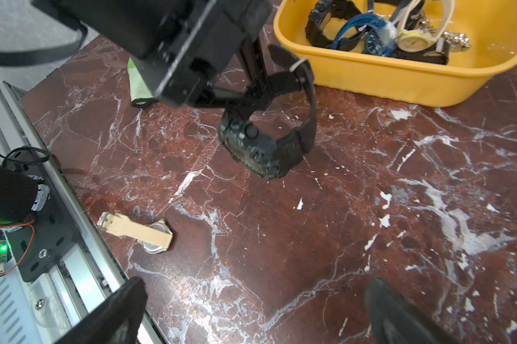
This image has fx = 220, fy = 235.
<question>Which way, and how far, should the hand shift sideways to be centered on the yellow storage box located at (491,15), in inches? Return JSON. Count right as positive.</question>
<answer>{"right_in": 10.7}</answer>
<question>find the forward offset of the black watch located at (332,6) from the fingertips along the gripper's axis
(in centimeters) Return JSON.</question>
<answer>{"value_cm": 29.6}</answer>
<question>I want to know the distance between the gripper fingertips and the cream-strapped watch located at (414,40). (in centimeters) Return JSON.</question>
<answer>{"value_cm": 30.2}</answer>
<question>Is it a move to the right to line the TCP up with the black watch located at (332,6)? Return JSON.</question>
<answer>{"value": true}</answer>
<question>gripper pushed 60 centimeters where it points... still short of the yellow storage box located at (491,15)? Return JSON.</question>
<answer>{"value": false}</answer>
